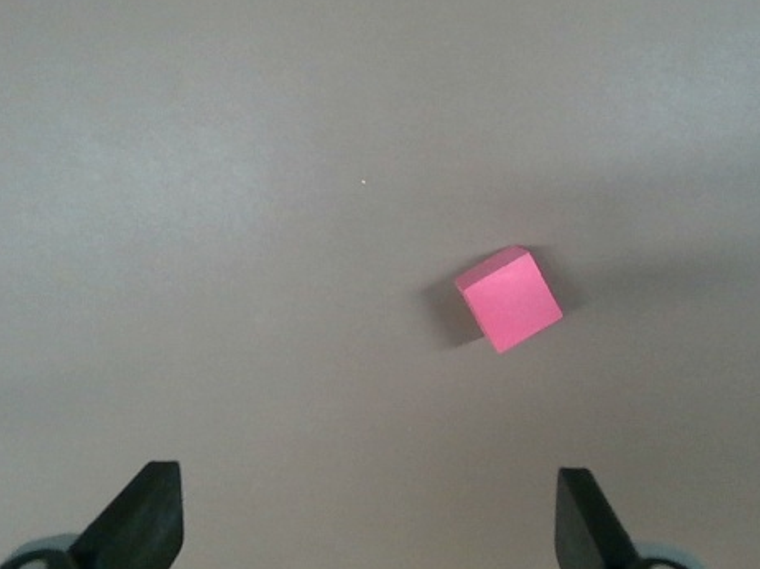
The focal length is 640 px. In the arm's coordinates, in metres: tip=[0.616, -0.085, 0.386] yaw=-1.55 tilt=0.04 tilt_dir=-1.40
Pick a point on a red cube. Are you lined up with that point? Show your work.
Red cube: pixel (509, 300)
Where the gripper would land: (381, 297)
Offset right in the image ≈ 0.099 m
Offset up in the image ≈ 0.004 m
Image right, in the arm's axes = (cos(yaw), sin(yaw)) = (cos(-1.55), sin(-1.55)) = (0.021, -1.000)
Image up, in the arm's axes = (-sin(yaw), cos(yaw)) = (1.000, 0.021)
Move = offset right · image right + offset up · image up = 0.099 · (0.021, -1.000) + 0.004 · (1.000, 0.021) = (0.006, -0.099) m
New position = tip + move = (0.616, -0.085) + (0.006, -0.099) = (0.622, -0.184) m
Length of the move = √(0.006² + (-0.099)²) = 0.099 m
Lined up (within 0.02 m)? 0.099 ≥ 0.02, so no
